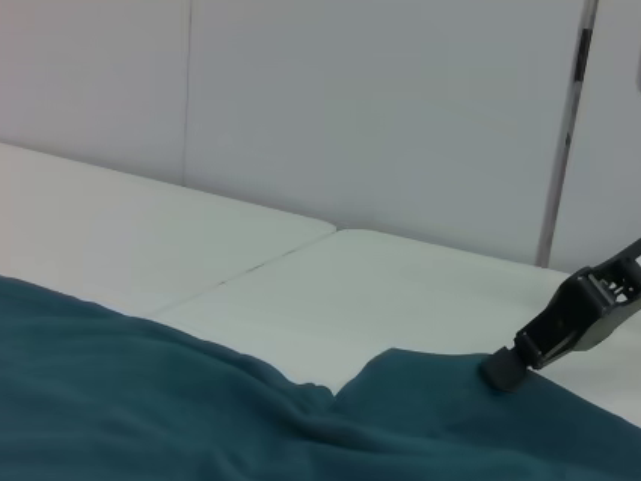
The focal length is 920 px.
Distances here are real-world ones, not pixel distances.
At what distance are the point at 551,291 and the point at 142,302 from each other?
33.1 centimetres

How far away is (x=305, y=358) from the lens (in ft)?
1.860

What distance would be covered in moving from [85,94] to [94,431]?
618mm

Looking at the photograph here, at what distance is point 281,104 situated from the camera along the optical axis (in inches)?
35.22

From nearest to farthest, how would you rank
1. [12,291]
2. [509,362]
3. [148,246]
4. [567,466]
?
[567,466] < [509,362] < [12,291] < [148,246]

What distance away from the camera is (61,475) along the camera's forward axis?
406mm

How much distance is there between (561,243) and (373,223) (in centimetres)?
17.7

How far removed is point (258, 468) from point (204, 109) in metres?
0.567

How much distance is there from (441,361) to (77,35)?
61.5cm

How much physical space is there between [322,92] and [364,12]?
0.275 feet

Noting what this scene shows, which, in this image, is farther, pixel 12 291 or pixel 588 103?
pixel 588 103

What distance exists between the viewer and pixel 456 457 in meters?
0.436

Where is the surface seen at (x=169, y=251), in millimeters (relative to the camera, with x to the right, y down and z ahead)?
(-123, 9, 748)

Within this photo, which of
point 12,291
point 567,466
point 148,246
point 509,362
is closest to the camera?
point 567,466

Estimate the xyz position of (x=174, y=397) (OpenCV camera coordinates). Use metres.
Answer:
(-0.079, 0.084, 0.491)

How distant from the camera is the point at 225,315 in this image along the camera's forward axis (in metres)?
0.624

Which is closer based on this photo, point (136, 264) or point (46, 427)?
point (46, 427)

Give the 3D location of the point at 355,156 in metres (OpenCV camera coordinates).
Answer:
(0.033, -0.080, 0.874)

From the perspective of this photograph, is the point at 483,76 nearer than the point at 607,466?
No

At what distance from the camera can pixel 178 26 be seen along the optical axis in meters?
0.923

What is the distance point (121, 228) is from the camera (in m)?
0.794

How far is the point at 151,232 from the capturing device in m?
0.794

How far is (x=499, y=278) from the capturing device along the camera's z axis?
77.1 centimetres
